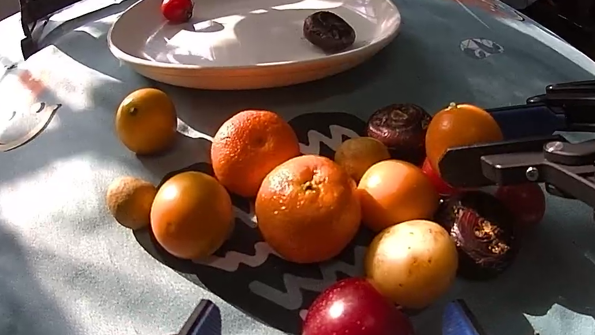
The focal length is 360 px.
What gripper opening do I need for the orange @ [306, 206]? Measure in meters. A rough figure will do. roughly 0.04 meters
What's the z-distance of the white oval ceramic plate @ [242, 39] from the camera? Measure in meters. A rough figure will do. 0.28 meters or so.
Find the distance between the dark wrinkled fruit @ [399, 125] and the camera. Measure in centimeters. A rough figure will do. About 19 centimeters from the camera.
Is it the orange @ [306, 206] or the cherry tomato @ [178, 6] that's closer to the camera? The orange is closer.
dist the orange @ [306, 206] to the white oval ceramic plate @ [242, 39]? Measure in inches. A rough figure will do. That's roughly 8 inches.
